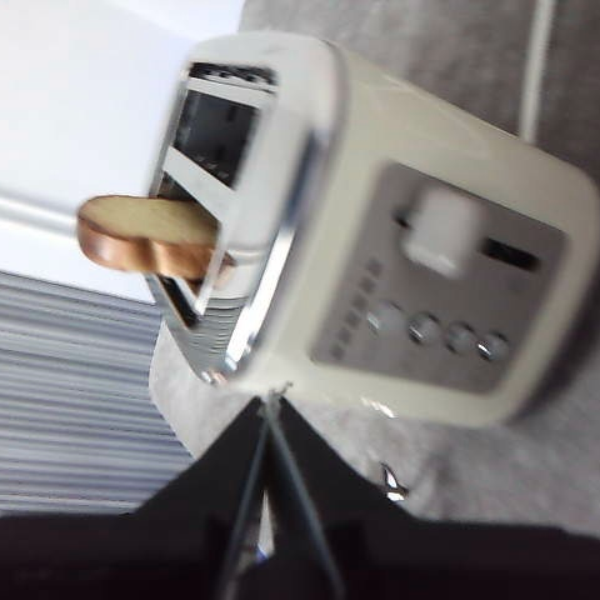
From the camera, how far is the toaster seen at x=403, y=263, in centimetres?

22.1 cm

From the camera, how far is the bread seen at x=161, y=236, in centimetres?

28.0 cm

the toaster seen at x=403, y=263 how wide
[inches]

5.3 in

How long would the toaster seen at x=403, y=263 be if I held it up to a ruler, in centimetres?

26.9 cm

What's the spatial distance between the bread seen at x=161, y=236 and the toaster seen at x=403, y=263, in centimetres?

12.4 cm

